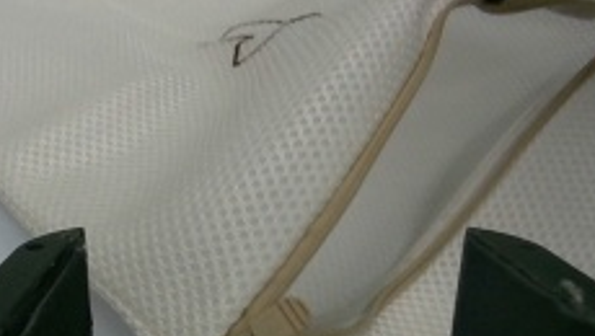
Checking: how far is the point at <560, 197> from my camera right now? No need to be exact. The camera is 23 centimetres from the point at <560, 197>.
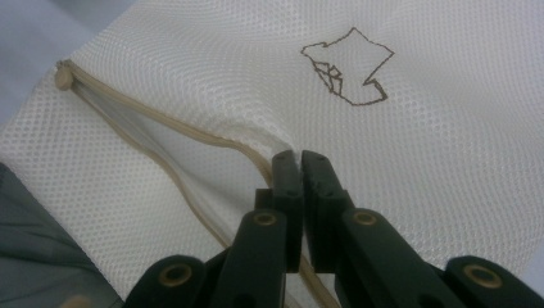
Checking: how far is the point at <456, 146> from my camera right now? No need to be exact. The camera is 18 centimetres from the point at <456, 146>.
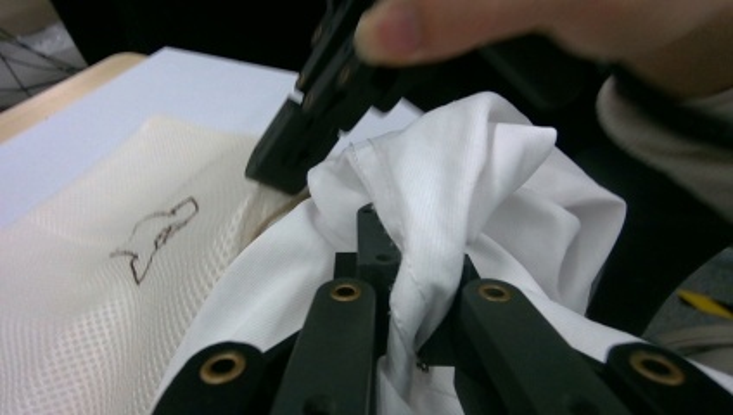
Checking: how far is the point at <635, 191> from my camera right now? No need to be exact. The camera is 32 centimetres from the point at <635, 191>.
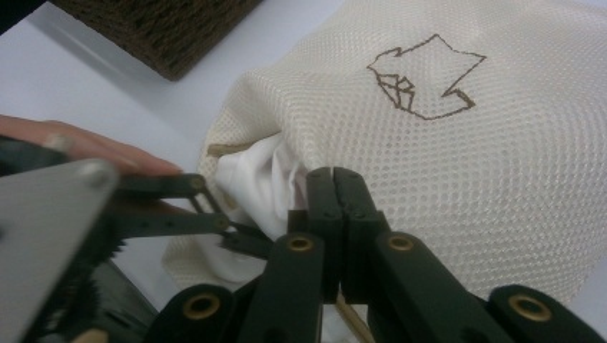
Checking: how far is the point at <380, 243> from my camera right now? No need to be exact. The camera is 7 centimetres from the point at <380, 243>.
